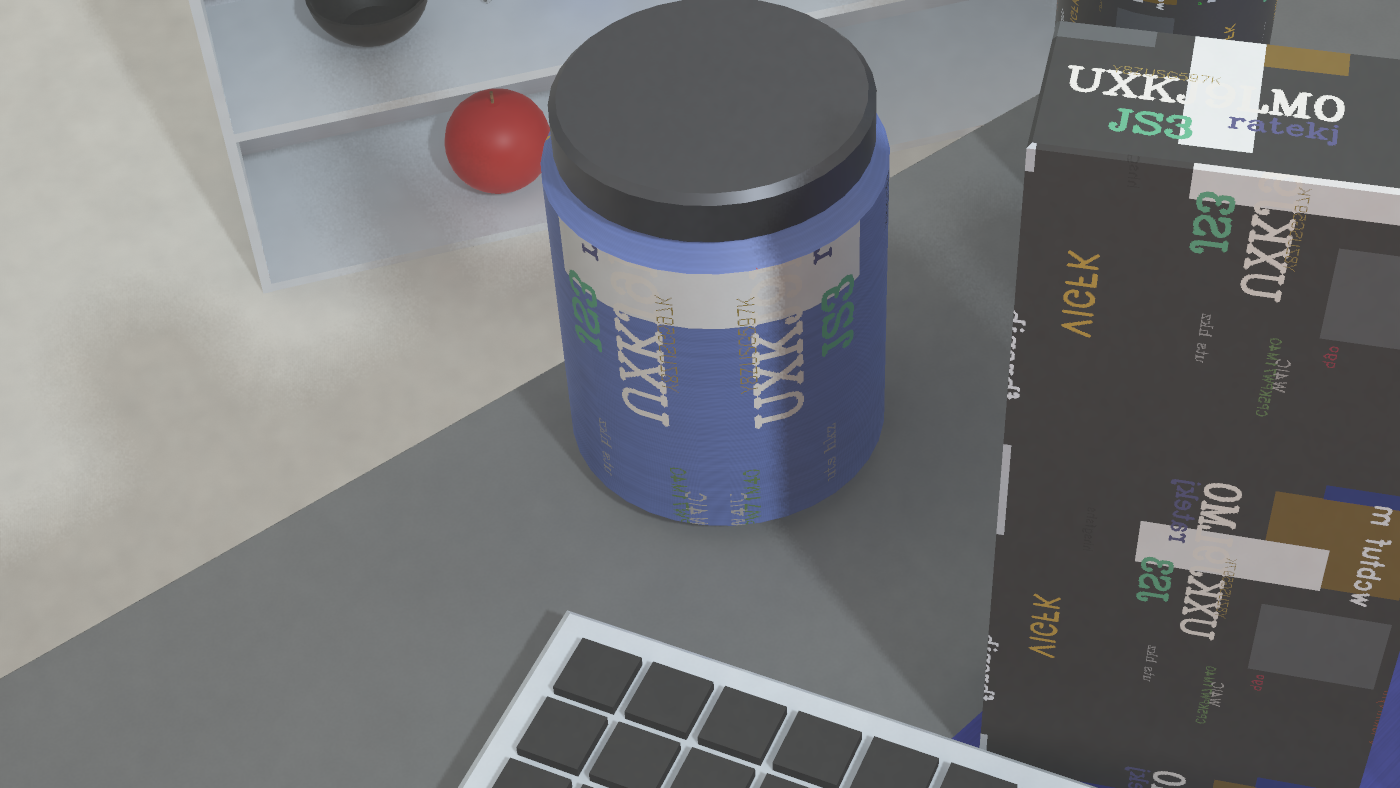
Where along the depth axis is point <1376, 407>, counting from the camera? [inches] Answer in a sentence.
Point <1376, 407> lies at roughly 16.5 inches from the camera.
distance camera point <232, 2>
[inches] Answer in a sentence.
The distance between the camera and point <232, 2> comes out to 67.2 inches.
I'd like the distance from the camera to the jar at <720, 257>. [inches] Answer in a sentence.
The jar at <720, 257> lies at roughly 20.3 inches from the camera.
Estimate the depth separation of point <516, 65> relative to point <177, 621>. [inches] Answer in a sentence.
Relative to point <177, 621>, point <516, 65> is further back by 41.8 inches.
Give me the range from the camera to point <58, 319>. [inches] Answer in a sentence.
In camera coordinates, point <58, 319> has a depth of 66.7 inches.
